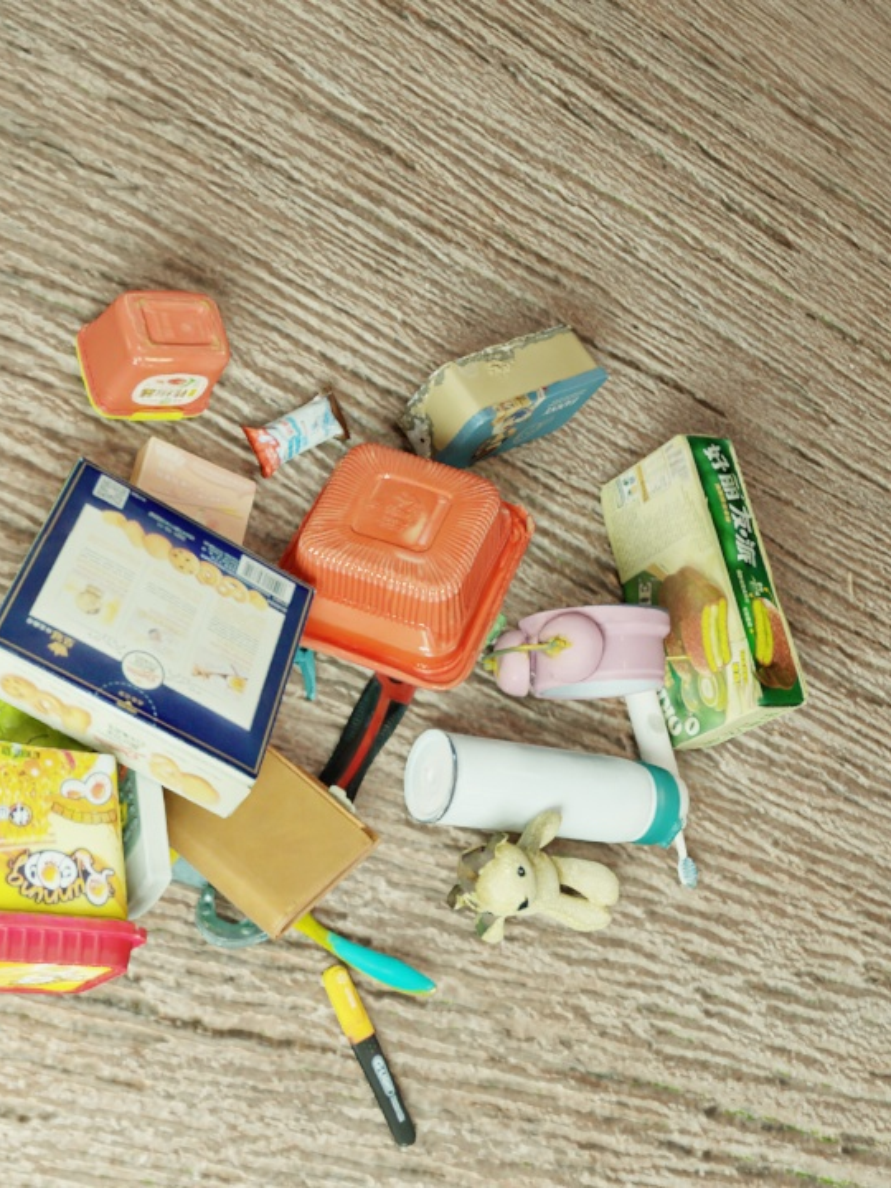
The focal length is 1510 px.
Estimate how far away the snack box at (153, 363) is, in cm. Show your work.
Endpoints: (76, 353), (230, 353)
Actual size ≈ 10.8 cm
Size in pixels = 230 - 76 = 154 px
Distance from the camera = focal length * actual size / size in pixels = 1510 * 10.8 / 154 = 105.9 cm
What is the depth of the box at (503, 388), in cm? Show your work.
Endpoints: (404, 435), (594, 360)
Actual size ≈ 16.7 cm
Size in pixels = sqrt((594 - 404)^2 + (435 - 360)^2) = 204 px
Distance from the camera = focal length * actual size / size in pixels = 1510 * 16.7 / 204 = 123.6 cm
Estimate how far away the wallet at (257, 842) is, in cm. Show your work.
Endpoints: (164, 790), (301, 917)
Actual size ≈ 12.0 cm
Size in pixels = sqrt((301 - 164)^2 + (917 - 790)^2) = 187 px
Distance from the camera = focal length * actual size / size in pixels = 1510 * 12.0 / 187 = 96.9 cm
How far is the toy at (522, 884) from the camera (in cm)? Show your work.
Endpoints: (447, 897), (619, 897)
Actual size ≈ 12.1 cm
Size in pixels = 619 - 447 = 172 px
Distance from the camera = focal length * actual size / size in pixels = 1510 * 12.1 / 172 = 106.2 cm
